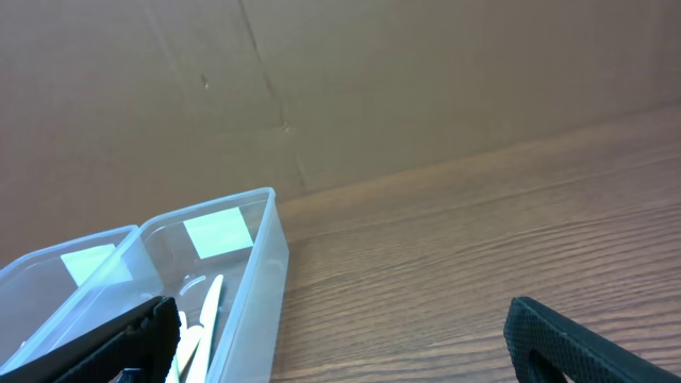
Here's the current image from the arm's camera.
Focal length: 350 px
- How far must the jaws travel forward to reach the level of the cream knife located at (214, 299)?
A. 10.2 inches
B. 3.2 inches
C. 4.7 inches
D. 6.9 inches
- A
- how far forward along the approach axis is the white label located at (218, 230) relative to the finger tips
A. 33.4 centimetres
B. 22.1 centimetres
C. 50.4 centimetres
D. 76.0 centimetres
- A
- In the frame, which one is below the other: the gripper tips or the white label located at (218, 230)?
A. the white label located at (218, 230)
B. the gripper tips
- B
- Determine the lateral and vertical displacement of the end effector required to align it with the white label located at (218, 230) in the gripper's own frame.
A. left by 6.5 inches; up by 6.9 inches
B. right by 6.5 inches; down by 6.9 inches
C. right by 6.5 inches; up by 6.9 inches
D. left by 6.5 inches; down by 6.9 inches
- D
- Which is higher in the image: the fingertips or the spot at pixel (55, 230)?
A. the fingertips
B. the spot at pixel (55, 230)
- B
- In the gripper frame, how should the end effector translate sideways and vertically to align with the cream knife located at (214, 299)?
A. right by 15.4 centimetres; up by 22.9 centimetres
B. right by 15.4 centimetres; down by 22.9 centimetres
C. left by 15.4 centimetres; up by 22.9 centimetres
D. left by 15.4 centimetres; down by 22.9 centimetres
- D
